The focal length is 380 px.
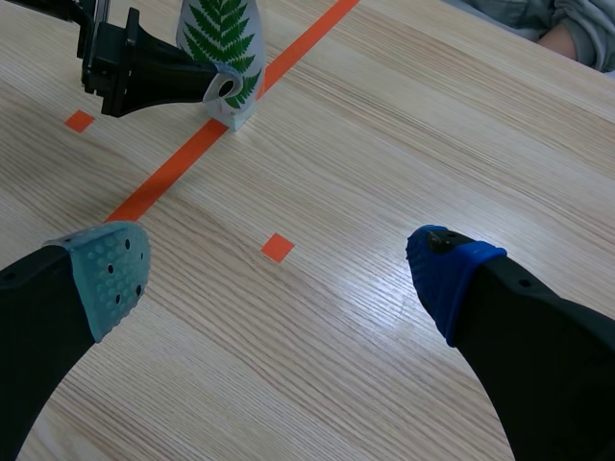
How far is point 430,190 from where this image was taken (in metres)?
0.347

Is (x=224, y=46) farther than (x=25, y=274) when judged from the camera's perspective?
Yes

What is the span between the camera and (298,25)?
1.395 ft

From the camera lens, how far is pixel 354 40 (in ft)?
1.390

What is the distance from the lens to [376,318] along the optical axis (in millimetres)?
290

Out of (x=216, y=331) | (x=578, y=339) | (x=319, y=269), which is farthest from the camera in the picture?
(x=319, y=269)

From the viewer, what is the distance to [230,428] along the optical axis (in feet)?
0.811

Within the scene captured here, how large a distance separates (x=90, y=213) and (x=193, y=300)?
11.4 centimetres

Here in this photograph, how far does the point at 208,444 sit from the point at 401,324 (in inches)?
6.27

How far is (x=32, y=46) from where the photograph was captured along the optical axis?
14.55 inches

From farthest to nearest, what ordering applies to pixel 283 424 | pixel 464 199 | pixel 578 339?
pixel 464 199 > pixel 283 424 > pixel 578 339

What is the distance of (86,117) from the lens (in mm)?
341

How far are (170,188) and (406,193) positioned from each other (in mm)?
208

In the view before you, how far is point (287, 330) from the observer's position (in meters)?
0.279

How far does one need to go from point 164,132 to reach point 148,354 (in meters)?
0.196

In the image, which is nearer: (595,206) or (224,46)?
(224,46)

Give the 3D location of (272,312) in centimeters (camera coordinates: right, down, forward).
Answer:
(-3.1, 6.3, 28.4)

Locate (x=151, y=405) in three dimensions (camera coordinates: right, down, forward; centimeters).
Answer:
(-10.8, 11.8, 24.8)

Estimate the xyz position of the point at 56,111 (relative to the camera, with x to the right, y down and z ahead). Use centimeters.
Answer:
(-23.6, -10.7, 34.0)

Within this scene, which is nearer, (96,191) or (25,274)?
(25,274)

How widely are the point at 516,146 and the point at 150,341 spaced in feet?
1.252

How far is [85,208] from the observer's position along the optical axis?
303 millimetres

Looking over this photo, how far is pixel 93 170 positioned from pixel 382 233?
0.253 meters
